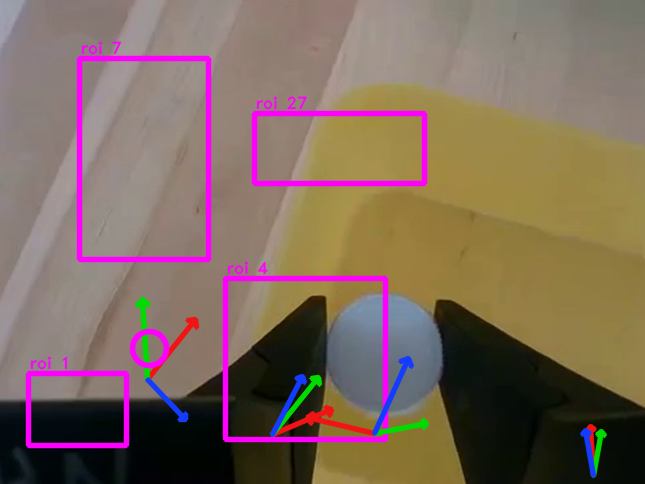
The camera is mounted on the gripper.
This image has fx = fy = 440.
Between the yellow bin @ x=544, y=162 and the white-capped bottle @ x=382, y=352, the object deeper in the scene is the yellow bin.
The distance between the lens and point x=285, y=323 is 0.09 m.
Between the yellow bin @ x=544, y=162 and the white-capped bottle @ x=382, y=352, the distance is 0.12 m.
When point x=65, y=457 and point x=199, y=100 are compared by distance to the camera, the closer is point x=65, y=457.
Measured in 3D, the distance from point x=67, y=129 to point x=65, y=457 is 0.19 m.
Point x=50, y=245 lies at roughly 0.19 m from the camera.
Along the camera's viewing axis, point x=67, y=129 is 0.19 m out.
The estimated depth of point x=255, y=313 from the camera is 0.18 m.
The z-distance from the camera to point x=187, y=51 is 0.20 m.
